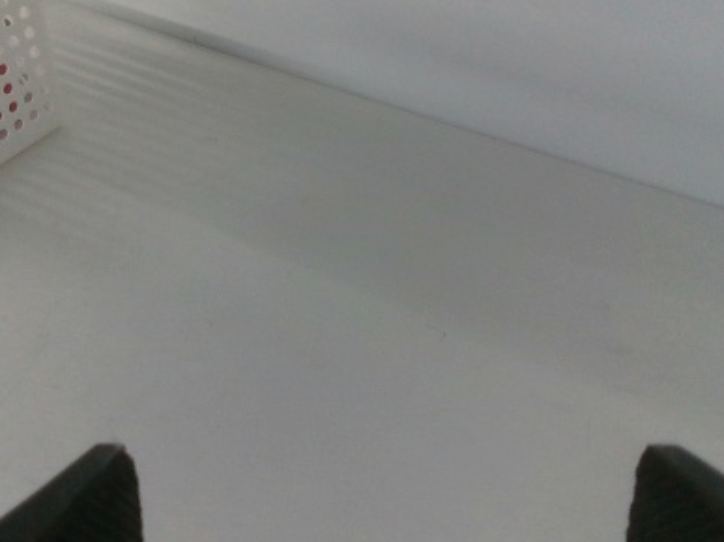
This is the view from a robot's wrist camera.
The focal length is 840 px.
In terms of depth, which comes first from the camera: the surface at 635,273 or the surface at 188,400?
The surface at 188,400, it seems.

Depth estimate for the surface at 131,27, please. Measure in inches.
It's roughly 32.4 inches from the lens.

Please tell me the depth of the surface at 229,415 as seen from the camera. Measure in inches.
Roughly 18.8 inches from the viewpoint.

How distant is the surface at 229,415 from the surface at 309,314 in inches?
3.5 inches or so.

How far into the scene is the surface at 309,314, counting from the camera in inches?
Around 21.1 inches.

